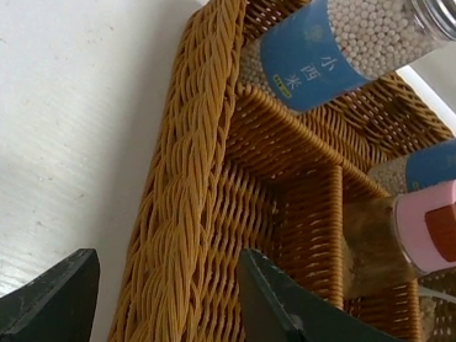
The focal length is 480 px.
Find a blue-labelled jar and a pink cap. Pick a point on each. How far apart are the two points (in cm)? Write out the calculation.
Blue-labelled jar: pixel (414, 1), depth ≈ 23.0 cm
Pink cap: pixel (444, 230), depth ≈ 25.4 cm
Gap across the image ≈ 11.5 cm
Depth gap = 25.4 - 23.0 = 2.4 cm
Straight-line distance = sqrt(gap across the image^2 + depth gap^2) = sqrt(11.5^2 + 2.4^2) = 11.7 cm
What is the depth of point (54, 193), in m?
0.24
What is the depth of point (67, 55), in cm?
26.8
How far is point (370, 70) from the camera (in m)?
0.27
